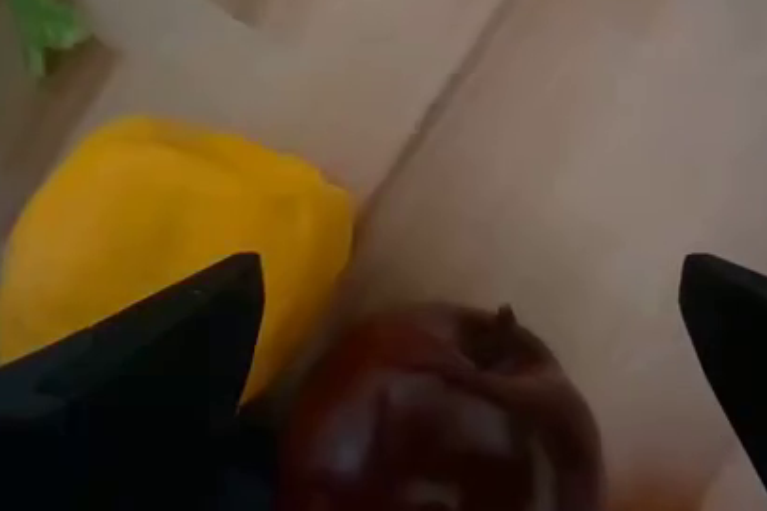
How far the fingers are from the dark red apple at x=440, y=408?
Answer:
Roughly 3.2 cm
Which side of the fingers is the yellow pepper at x=157, y=238 on, and how far over?
Answer:
6.5 cm left
Determine if the end effector, advanced 3.3 cm along its pointing direction, would still be short of the yellow pepper at x=157, y=238.
Answer:
Nope
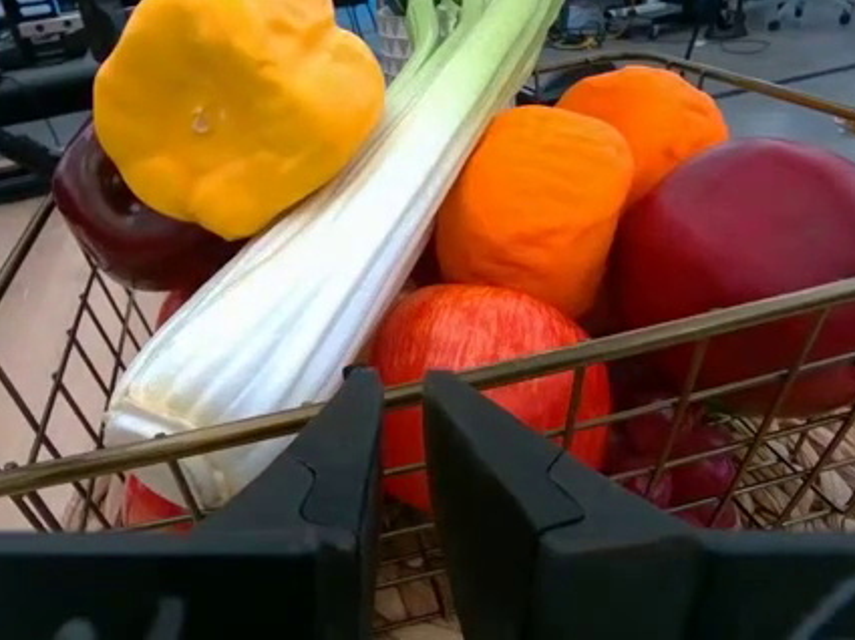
How far the fingers are from the filled basket at x=755, y=308?
Answer:
Roughly 7.8 cm
